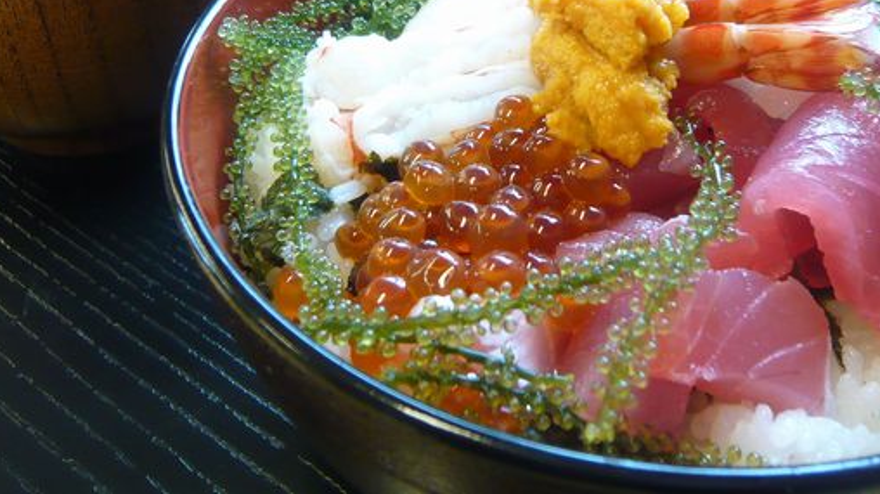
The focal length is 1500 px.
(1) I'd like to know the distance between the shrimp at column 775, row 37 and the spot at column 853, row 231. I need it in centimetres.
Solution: ~4.3 centimetres
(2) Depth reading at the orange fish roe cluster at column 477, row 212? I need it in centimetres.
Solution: Depth: 25.9 centimetres.
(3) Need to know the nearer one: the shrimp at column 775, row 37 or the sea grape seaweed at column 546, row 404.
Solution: It looks like the sea grape seaweed is nearer.
